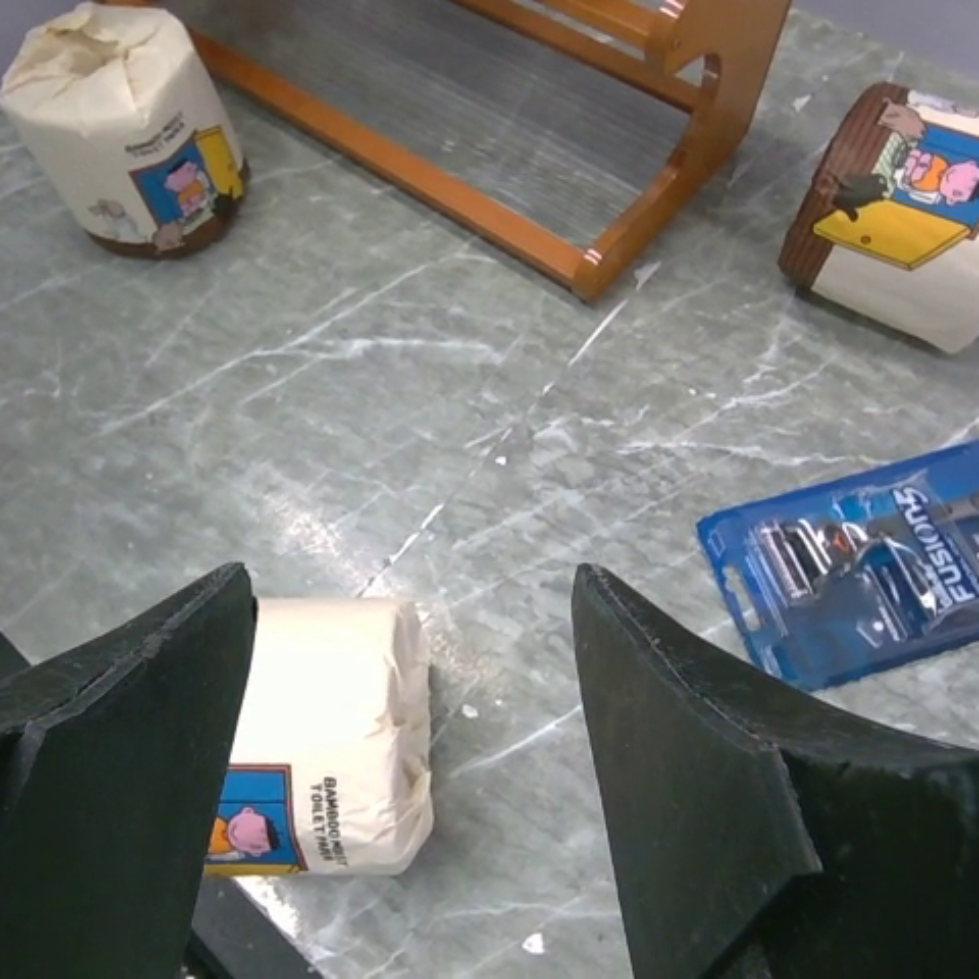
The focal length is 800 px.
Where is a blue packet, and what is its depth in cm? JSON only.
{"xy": [855, 576], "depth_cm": 40.8}
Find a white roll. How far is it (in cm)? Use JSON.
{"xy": [329, 776], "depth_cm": 29.8}
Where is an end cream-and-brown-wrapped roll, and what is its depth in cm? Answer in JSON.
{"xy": [937, 198], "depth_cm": 39.9}
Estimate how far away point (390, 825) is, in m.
0.30
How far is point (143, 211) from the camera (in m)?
0.51
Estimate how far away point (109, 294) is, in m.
0.54
